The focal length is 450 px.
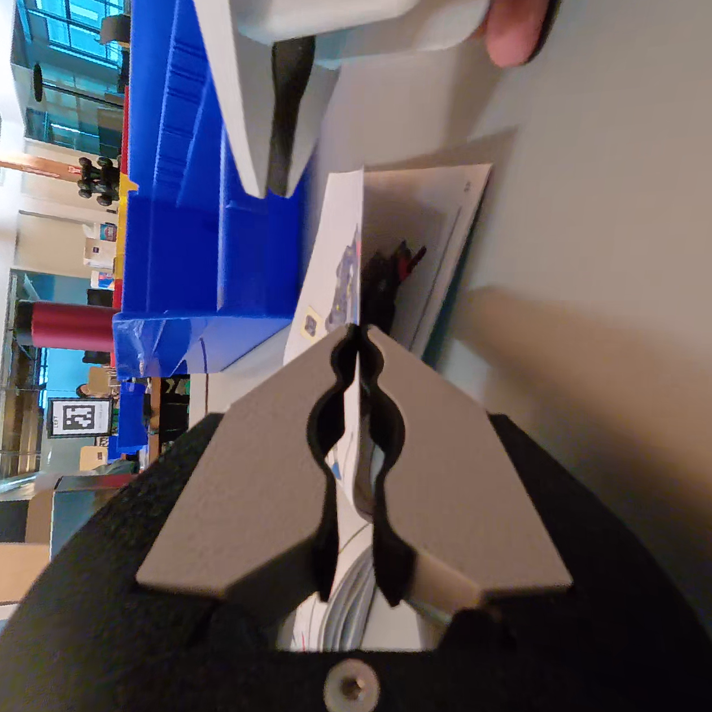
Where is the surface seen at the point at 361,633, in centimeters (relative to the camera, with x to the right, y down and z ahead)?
(0.2, 11.9, 18.8)

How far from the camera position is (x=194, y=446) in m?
0.09

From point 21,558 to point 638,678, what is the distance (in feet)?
1.97

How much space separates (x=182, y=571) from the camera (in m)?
0.06

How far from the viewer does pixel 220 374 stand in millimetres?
509

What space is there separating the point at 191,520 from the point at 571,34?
14.1 centimetres

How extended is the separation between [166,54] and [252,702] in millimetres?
398

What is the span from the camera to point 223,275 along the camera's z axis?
253 mm

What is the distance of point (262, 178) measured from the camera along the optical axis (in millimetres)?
139

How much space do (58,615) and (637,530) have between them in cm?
10.3

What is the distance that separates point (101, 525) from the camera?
0.07 metres

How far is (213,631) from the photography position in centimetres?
5.7

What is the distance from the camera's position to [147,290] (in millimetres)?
498

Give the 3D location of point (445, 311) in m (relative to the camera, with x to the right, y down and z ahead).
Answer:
(0.030, -0.014, 0.155)

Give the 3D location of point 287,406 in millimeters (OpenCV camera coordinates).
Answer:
(-15, 11, 99)

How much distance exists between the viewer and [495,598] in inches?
2.43
